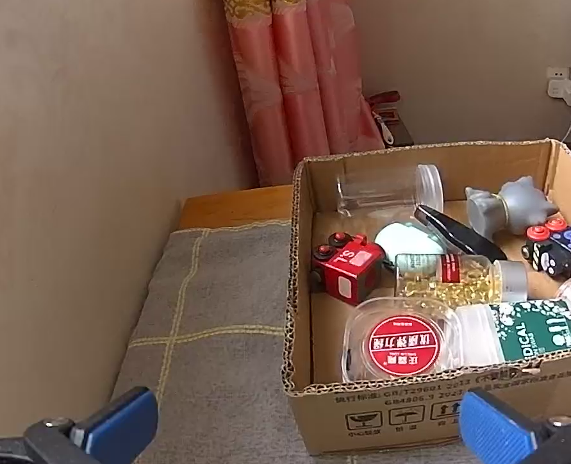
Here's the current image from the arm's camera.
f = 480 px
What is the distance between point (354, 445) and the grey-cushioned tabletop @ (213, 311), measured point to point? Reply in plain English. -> That's roughly 17.5 cm.
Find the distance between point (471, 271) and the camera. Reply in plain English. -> Its depth is about 30.9 cm.
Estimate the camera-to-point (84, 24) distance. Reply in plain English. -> Maybe 35.9 cm.
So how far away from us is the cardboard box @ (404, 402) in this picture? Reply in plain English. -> About 23.9 cm.
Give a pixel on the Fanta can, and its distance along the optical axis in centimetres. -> I don't see a Fanta can.
